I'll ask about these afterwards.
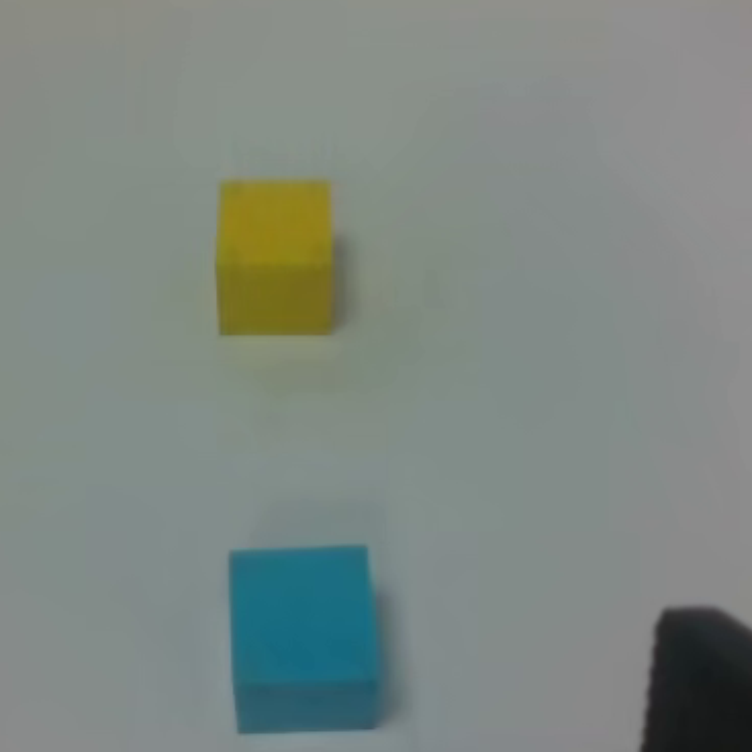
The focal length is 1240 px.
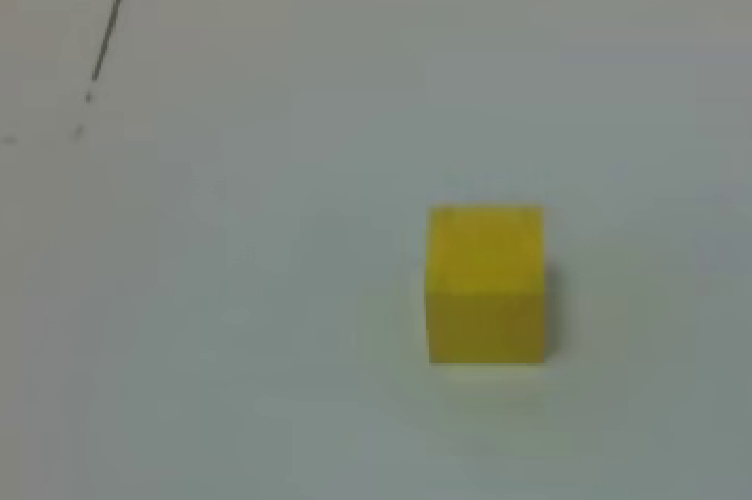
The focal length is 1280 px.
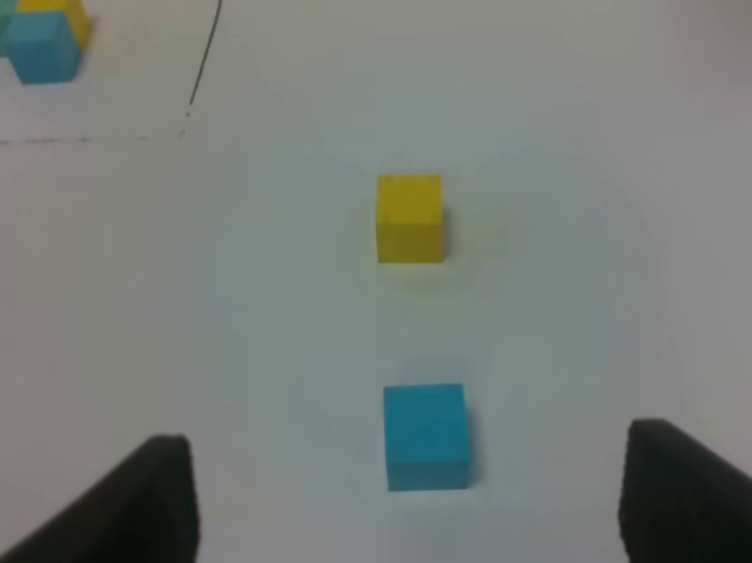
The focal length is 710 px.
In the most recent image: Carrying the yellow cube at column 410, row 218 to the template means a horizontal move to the left in the frame.
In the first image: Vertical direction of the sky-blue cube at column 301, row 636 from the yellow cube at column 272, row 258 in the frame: down
